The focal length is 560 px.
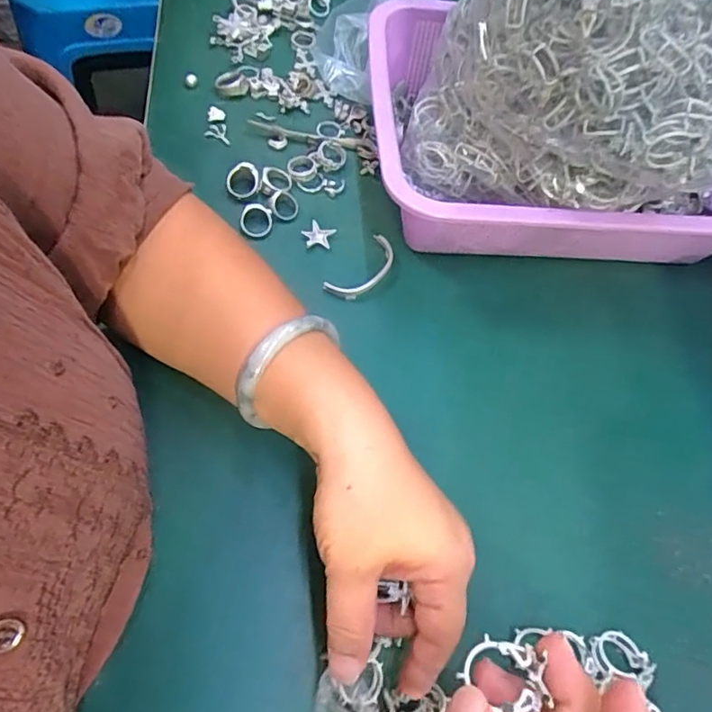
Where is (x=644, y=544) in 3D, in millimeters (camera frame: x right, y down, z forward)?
(175, 114, 344)

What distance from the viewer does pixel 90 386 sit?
23.8cm

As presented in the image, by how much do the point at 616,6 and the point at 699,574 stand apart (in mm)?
317

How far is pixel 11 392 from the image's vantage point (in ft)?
0.652

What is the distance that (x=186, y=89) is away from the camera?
0.468m

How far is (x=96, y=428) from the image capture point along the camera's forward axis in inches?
9.25

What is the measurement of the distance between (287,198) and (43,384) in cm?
25.8

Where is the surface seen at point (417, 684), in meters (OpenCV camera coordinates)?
(0.028, 0.152, 0.261)

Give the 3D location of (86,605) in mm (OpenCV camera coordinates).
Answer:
(-112, 104, 233)

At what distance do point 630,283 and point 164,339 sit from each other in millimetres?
350

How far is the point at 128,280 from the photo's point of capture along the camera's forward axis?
29.8 cm

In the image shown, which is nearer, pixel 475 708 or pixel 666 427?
pixel 475 708

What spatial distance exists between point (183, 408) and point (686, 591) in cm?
31.8

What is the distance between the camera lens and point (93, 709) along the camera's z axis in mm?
274

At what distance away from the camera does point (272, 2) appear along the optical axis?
20.51 inches

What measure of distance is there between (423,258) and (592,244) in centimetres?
12.1

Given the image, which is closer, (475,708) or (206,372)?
(475,708)

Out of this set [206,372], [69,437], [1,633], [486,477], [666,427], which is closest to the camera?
[1,633]

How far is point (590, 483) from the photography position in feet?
1.169

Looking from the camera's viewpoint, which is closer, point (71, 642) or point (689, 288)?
point (71, 642)

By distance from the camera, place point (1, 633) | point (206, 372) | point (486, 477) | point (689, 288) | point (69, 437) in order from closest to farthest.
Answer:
point (1, 633), point (69, 437), point (206, 372), point (486, 477), point (689, 288)

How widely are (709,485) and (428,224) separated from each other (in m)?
0.251

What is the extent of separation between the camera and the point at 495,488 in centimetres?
34.6
